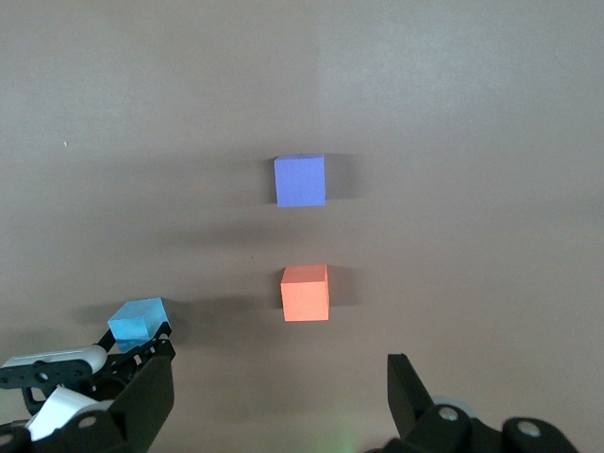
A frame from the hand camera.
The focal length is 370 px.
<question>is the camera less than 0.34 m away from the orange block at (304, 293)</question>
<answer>No.</answer>
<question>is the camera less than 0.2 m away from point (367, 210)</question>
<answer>No.</answer>
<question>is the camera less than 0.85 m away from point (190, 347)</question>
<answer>Yes.</answer>
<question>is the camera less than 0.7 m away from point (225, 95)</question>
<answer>Yes.</answer>
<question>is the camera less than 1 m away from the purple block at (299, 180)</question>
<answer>Yes.</answer>
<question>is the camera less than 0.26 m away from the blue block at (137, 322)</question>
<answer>No.</answer>
